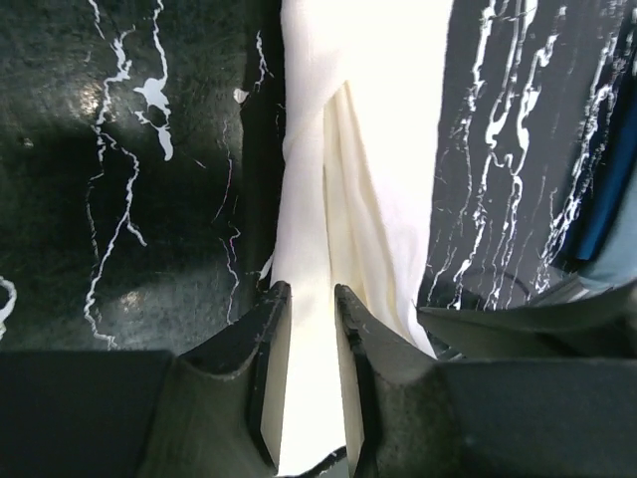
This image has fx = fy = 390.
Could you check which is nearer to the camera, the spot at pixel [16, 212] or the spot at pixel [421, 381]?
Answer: the spot at pixel [421, 381]
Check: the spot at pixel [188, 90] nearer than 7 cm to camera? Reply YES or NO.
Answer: NO
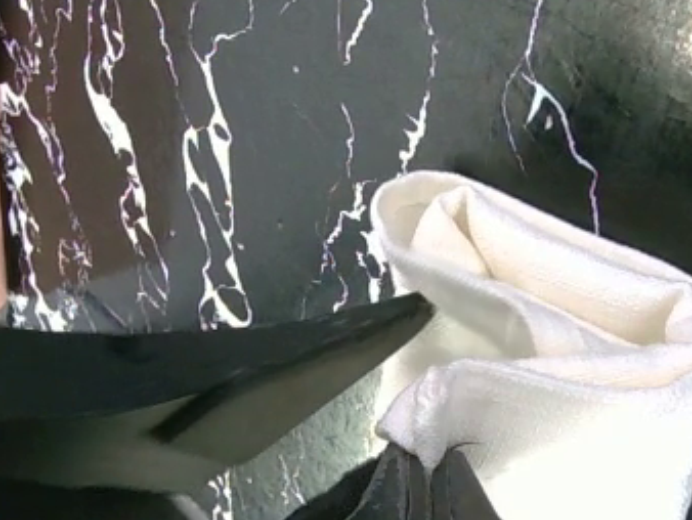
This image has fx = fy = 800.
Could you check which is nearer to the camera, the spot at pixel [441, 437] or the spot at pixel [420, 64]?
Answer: the spot at pixel [441, 437]
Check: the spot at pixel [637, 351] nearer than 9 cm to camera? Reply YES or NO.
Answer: NO
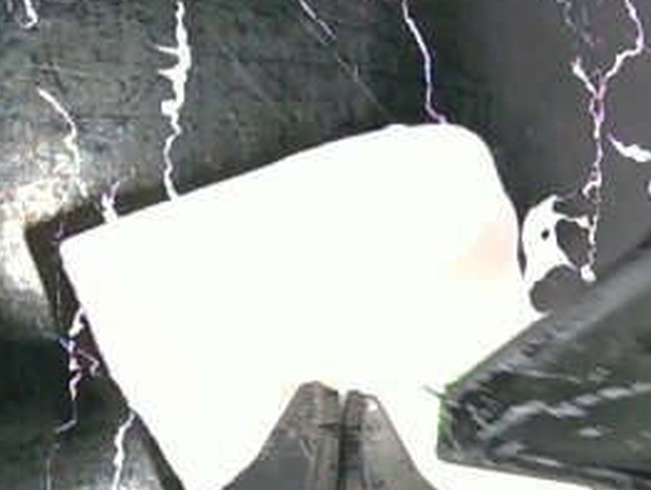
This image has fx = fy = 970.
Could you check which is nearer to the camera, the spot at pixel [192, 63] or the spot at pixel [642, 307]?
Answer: the spot at pixel [642, 307]
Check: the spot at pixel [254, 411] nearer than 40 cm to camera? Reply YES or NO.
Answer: YES
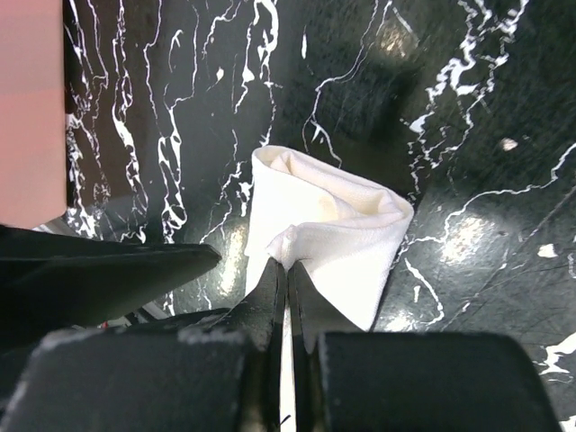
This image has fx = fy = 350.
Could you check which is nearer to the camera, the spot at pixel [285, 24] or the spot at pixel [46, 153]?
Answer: the spot at pixel [285, 24]
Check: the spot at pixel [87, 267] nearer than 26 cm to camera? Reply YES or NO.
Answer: YES
